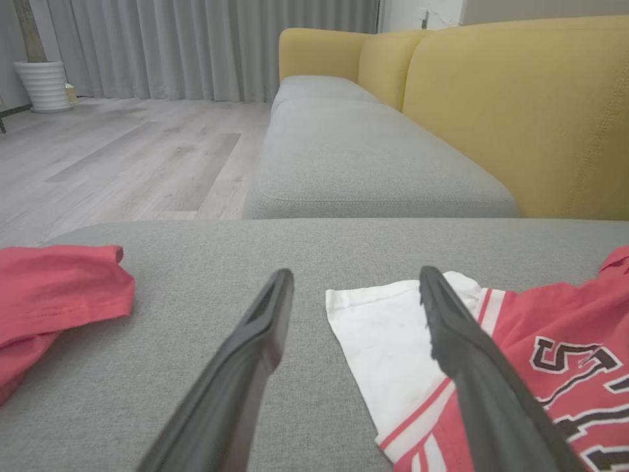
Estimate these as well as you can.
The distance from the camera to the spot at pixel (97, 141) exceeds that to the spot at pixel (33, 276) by 181.8 centimetres.
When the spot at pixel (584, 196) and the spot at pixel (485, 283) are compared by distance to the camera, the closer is the spot at pixel (485, 283).
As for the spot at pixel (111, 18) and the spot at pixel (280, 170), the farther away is the spot at pixel (111, 18).
